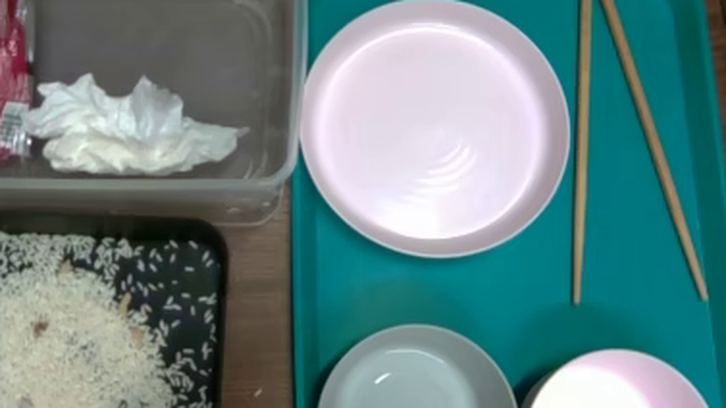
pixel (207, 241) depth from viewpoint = 0.42 m
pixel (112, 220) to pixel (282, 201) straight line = 0.12 m
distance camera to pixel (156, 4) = 0.45 m
